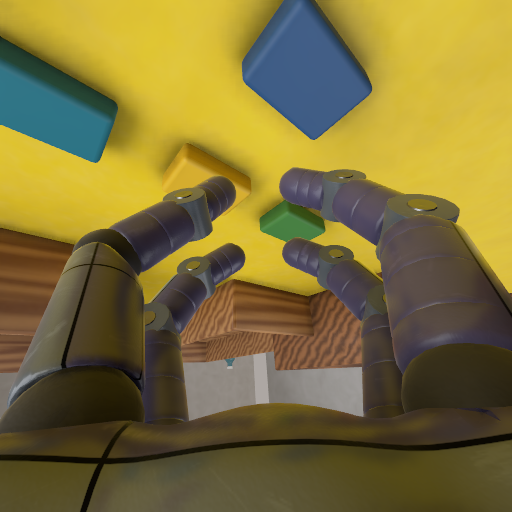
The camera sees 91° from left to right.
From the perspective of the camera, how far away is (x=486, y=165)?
46.1 centimetres

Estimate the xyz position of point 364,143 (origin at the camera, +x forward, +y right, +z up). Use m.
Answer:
(0.401, 0.174, 0.180)

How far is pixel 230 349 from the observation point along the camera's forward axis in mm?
1903

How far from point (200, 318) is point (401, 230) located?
998 mm

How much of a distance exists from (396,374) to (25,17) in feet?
1.361

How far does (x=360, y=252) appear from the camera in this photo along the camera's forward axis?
2.513 ft

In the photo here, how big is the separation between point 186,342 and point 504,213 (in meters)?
1.102

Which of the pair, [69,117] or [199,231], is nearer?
[199,231]

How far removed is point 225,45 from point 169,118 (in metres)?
0.119

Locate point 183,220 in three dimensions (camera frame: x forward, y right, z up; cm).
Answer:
(10.5, -3.0, 1.5)

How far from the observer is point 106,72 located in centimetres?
28.9

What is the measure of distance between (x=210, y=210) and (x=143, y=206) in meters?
0.449

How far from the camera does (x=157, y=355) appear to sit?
9.7 centimetres

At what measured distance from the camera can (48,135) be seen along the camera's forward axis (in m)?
0.313

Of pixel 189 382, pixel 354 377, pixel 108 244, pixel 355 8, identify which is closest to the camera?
pixel 108 244

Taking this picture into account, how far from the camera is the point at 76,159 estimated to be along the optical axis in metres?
0.396

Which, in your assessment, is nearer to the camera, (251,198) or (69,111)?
(69,111)

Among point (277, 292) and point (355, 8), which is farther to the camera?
point (277, 292)

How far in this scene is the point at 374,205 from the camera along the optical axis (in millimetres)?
92

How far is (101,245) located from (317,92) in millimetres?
299

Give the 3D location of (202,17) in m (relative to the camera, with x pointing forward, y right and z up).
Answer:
(0.251, -0.054, 0.239)

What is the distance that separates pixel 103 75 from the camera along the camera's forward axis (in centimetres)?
29.2

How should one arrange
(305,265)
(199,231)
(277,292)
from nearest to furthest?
(199,231)
(305,265)
(277,292)
